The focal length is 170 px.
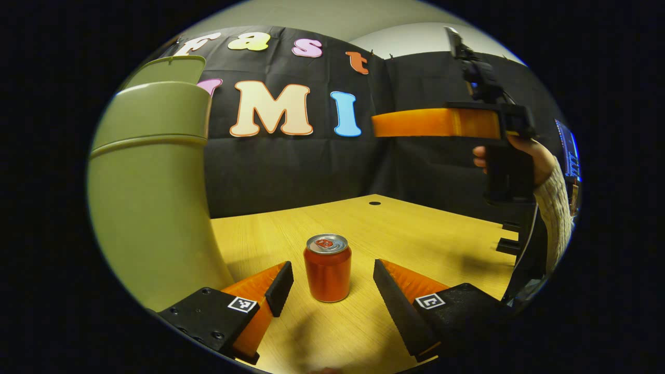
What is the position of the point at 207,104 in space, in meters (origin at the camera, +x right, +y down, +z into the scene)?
(-0.090, -0.072, 0.079)

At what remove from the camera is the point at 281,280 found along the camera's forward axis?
108 millimetres

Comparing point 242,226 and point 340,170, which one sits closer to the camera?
point 242,226

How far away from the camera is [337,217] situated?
0.563m

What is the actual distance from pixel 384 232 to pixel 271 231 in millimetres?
314

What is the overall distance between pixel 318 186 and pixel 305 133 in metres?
0.270

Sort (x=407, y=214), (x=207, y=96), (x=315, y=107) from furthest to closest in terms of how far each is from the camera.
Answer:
(x=315, y=107)
(x=407, y=214)
(x=207, y=96)

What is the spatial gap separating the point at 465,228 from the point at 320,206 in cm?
57.0

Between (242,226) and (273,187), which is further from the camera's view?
(273,187)

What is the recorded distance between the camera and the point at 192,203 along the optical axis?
80mm

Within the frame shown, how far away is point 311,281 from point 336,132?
0.720 metres

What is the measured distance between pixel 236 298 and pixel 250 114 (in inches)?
25.90

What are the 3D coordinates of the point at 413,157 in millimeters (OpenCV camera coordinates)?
(480, -226, 866)

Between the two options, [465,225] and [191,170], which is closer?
[191,170]

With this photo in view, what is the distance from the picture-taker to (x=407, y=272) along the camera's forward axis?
106 mm

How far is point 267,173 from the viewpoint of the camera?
60.9cm

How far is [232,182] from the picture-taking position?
0.543m

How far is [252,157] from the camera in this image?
1.850 feet

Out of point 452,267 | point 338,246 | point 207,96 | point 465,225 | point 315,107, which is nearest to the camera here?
point 207,96

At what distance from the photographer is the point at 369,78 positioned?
80.0 cm

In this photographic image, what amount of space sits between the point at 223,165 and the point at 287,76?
0.517m

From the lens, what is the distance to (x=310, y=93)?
632mm

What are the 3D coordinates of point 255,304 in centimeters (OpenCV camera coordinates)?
(-3.9, 6.7, 6.0)
